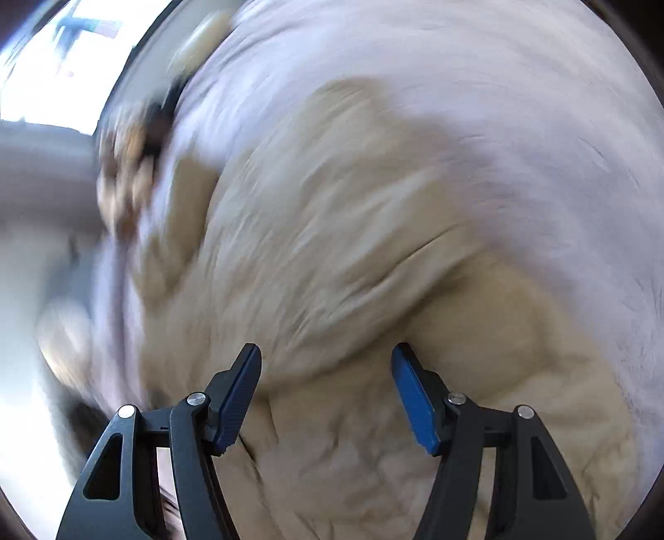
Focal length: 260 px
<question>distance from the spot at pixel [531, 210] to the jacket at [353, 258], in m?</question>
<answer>It's about 0.105 meters.</answer>
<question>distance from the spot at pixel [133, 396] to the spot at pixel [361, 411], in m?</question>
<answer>It's about 0.801 meters.</answer>
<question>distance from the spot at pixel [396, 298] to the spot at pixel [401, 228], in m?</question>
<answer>It's about 0.033 meters.</answer>
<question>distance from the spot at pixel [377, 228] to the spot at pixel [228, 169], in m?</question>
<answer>It's about 0.186 meters.</answer>
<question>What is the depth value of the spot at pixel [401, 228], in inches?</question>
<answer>It's 4.7 inches away.</answer>
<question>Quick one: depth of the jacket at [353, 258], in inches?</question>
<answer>5.1 inches.</answer>
